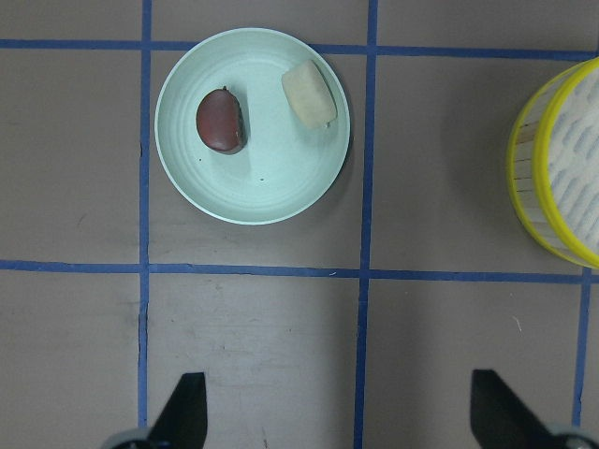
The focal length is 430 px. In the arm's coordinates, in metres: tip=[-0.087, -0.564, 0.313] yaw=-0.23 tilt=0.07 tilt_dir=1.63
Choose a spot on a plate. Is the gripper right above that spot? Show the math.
Plate: pixel (270, 202)
Going straight down, the gripper lands at: (319, 267)
Offset right in the picture ≈ -0.053 m
Offset up in the picture ≈ 0.071 m
Picture right, in the arm's axes = (cos(yaw), sin(yaw)) = (cos(-0.23), sin(-0.23)) = (0.974, -0.228)
Picture up, in the arm's axes = (-sin(yaw), cos(yaw)) = (0.228, 0.974)
Move = offset right × picture right + offset up × picture up = -0.053 × (0.974, -0.228) + 0.071 × (0.228, 0.974) = (-0.035, 0.081) m
New position = tip + move = (-0.087, -0.564) + (-0.035, 0.081) = (-0.122, -0.483) m
Length of the move = √((-0.035)² + 0.081²) = 0.088 m
Lined up (within 0.02 m)? 0.088 ≥ 0.02, so no
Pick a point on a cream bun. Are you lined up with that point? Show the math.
Cream bun: pixel (310, 94)
Going straight down, the gripper lands at: (319, 267)
Offset right in the picture ≈ -0.010 m
Offset up in the picture ≈ 0.177 m
Picture right, in the arm's axes = (cos(yaw), sin(yaw)) = (cos(-0.23), sin(-0.23)) = (0.974, -0.228)
Picture up, in the arm's axes = (-sin(yaw), cos(yaw)) = (0.228, 0.974)
Move = offset right × picture right + offset up × picture up = -0.010 × (0.974, -0.228) + 0.177 × (0.228, 0.974) = (0.031, 0.175) m
New position = tip + move = (-0.087, -0.564) + (0.031, 0.175) = (-0.056, -0.389) m
Length of the move = √(0.031² + 0.175²) = 0.178 m
Lined up (within 0.02 m)? 0.178 ≥ 0.02, so no
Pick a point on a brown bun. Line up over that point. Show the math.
Brown bun: pixel (221, 121)
Going straight down, the gripper lands at: (319, 267)
Offset right in the picture ≈ -0.097 m
Offset up in the picture ≈ 0.151 m
Picture right, in the arm's axes = (cos(yaw), sin(yaw)) = (cos(-0.23), sin(-0.23)) = (0.974, -0.228)
Picture up, in the arm's axes = (-sin(yaw), cos(yaw)) = (0.228, 0.974)
Move = offset right × picture right + offset up × picture up = -0.097 × (0.974, -0.228) + 0.151 × (0.228, 0.974) = (-0.060, 0.169) m
New position = tip + move = (-0.087, -0.564) + (-0.060, 0.169) = (-0.147, -0.395) m
Length of the move = √((-0.060)² + 0.169²) = 0.179 m
Lined up before the move (within 0.02 m)? 0.179 ≥ 0.02, so no
